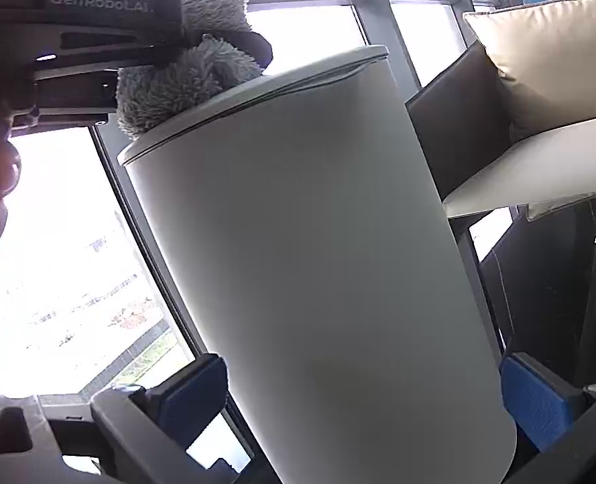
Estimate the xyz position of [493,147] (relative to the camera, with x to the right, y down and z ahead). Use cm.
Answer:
(51.9, -25.7, 124.5)

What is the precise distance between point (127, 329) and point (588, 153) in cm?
116.3

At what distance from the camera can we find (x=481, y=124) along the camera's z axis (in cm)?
120.0

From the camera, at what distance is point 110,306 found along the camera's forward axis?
1.19m

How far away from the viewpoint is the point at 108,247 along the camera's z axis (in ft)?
3.96

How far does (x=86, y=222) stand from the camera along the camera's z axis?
3.832 ft

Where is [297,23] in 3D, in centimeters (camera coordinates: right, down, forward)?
(-2.6, -95.0, 202.5)

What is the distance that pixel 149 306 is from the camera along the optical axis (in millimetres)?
1266

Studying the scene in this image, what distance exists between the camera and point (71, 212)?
1141 mm

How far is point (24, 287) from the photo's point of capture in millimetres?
1029

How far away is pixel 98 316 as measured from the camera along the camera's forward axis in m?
1.16

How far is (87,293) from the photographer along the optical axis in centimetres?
114.6

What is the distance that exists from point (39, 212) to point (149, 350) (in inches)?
17.66

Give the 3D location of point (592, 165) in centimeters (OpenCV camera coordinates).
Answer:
(57.0, -15.5, 84.2)
